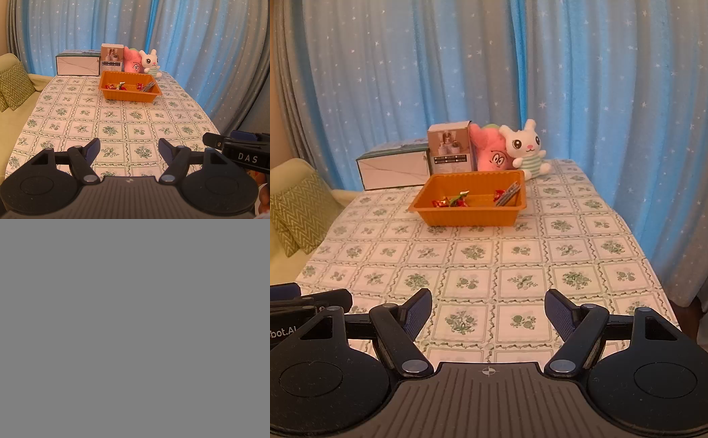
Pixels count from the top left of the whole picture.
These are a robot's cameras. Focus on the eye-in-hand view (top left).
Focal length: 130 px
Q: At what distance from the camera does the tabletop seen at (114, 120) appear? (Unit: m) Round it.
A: 0.50 m.
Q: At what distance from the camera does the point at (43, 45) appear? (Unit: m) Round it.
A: 0.99 m.
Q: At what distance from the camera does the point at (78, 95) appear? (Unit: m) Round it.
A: 0.58 m.
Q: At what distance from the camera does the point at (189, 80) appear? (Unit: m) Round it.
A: 1.11 m.
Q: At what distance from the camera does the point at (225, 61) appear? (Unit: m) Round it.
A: 0.94 m.
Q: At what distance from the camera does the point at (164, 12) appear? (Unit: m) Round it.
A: 0.74 m.
